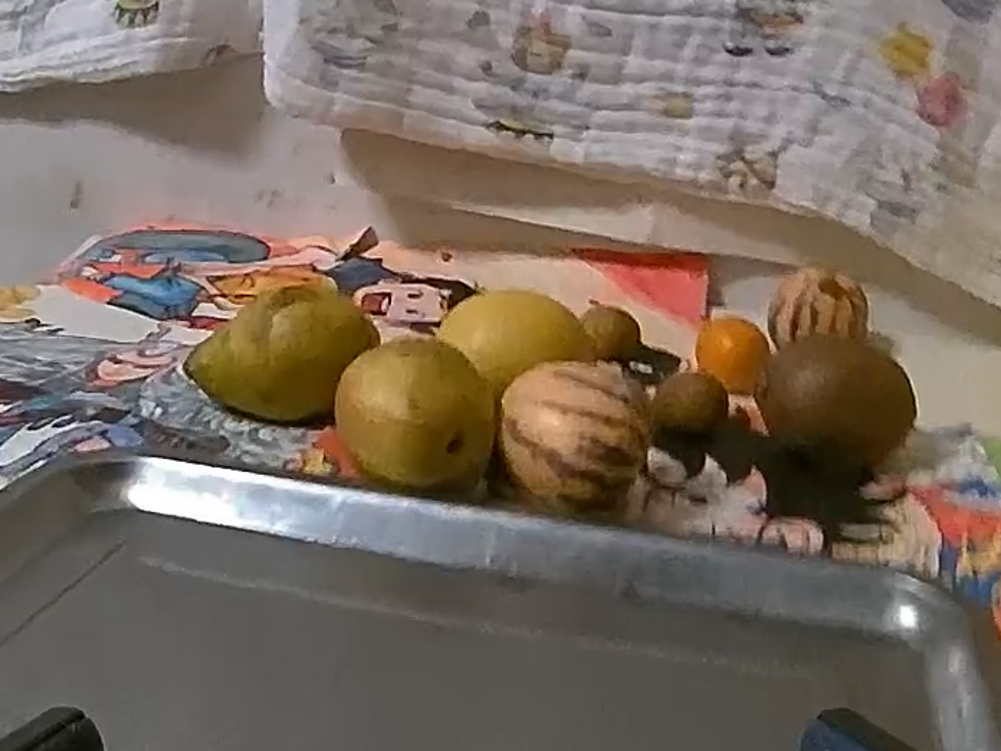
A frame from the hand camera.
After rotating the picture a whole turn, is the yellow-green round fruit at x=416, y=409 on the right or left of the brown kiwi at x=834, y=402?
Left
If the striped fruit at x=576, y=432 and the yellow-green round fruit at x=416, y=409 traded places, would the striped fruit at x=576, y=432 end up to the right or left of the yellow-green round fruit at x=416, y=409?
Left
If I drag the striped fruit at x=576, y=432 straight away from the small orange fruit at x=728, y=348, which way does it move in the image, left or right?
Left
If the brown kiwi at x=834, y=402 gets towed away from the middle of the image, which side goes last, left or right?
Left
